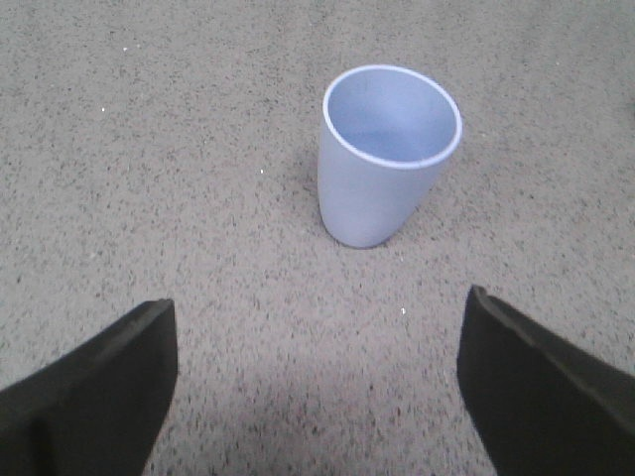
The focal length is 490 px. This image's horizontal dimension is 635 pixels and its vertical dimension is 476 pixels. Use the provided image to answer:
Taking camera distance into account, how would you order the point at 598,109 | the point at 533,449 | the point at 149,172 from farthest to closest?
the point at 598,109
the point at 149,172
the point at 533,449

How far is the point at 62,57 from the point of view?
1.342ft

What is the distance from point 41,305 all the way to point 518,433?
286mm

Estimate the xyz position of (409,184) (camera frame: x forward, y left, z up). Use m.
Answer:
(0.262, -0.049, 0.017)

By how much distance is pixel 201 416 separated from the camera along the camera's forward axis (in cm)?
26.8

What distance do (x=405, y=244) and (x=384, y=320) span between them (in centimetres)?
6.2

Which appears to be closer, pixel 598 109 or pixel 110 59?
pixel 110 59

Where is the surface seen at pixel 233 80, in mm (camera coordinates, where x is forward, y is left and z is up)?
(419, 73, 116)

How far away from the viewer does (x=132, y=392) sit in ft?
0.29

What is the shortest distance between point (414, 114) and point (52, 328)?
25.1 cm

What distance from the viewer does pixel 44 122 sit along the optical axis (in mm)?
368

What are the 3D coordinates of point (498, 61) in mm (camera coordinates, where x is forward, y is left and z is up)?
(480, -177, 151)

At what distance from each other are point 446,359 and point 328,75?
0.865 ft

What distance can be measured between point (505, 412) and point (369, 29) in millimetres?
452

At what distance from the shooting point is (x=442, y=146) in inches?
11.12

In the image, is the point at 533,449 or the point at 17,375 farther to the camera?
the point at 17,375

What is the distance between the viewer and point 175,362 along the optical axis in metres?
0.11

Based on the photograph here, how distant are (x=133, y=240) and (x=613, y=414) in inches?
11.93

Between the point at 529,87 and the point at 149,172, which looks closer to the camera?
the point at 149,172

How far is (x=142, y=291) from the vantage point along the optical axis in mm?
303

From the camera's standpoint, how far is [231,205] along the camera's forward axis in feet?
1.14

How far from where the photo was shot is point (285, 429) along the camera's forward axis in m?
0.27

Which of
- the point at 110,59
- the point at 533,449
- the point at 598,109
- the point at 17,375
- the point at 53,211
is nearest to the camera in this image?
the point at 533,449
